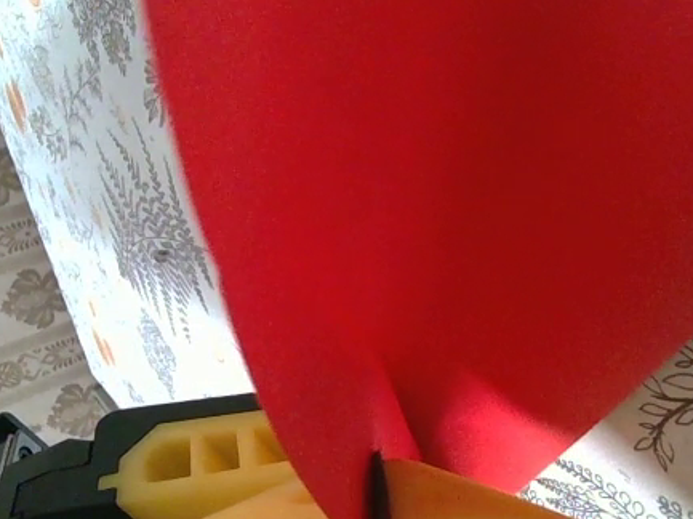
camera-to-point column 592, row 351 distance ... 8.3 centimeters
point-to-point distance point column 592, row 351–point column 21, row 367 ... 74.2 centimeters
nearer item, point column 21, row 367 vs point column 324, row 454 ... point column 324, row 454
